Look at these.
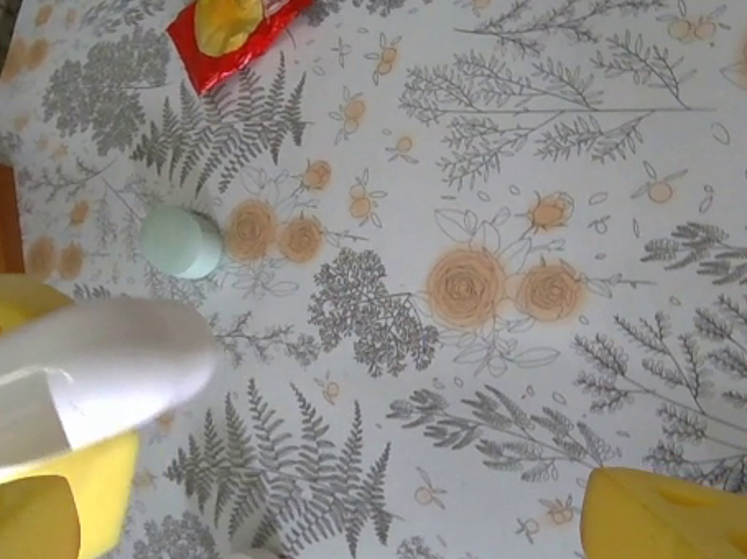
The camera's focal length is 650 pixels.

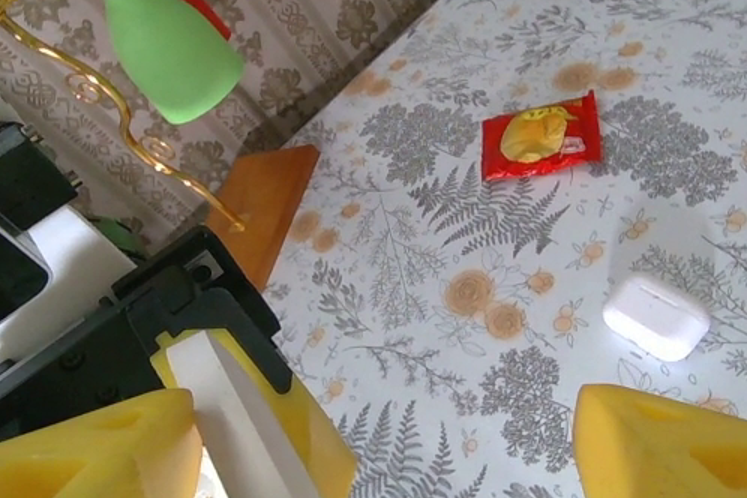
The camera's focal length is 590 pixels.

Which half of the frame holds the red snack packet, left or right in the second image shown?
right
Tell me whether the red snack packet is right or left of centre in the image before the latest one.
left
